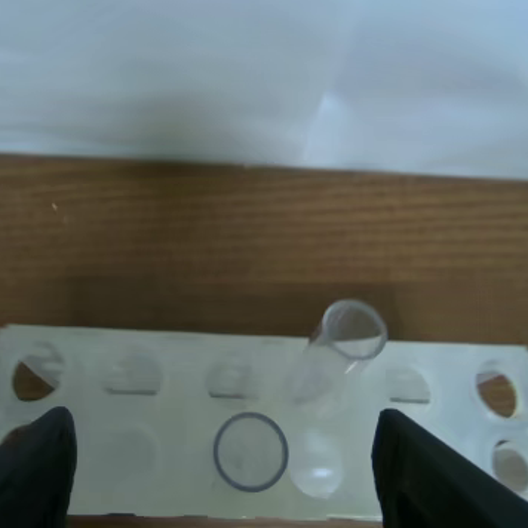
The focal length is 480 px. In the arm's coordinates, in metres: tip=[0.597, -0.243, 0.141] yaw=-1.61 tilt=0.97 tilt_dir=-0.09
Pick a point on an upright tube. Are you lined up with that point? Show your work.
Upright tube: pixel (249, 453)
Where the gripper would land if lowered vertically: (209, 468)
Offset right in the picture ~ 0.013 m
Offset up in the picture ~ 0.006 m
Picture right, in the arm's axes = (cos(yaw), sin(yaw)) = (cos(-1.61), sin(-1.61)) = (-0.039, -0.999)
Picture up, in the arm's axes = (-sin(yaw), cos(yaw)) = (0.999, -0.039)
Move = offset right * picture right + offset up * picture up = 0.013 * (-0.039, -0.999) + 0.006 * (0.999, -0.039) = (0.005, -0.013) m
New position = tip + move = (0.597, -0.243) + (0.005, -0.013) = (0.602, -0.256) m
Distance to move = sqrt(0.005**2 + (-0.013)**2) = 0.014 m
Lined up (within 0.02 m)? 0.014 < 0.02, so yes
